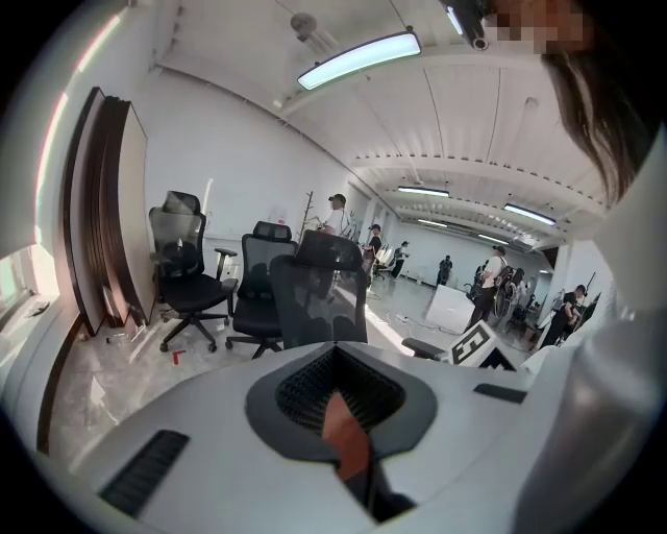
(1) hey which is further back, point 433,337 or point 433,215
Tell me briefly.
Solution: Looking at point 433,337 and point 433,215, the one further back is point 433,215.
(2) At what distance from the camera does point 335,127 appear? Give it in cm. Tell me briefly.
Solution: In this image, the depth of point 335,127 is roughly 227 cm.
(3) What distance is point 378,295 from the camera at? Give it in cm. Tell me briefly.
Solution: The camera sees point 378,295 at a depth of 360 cm.
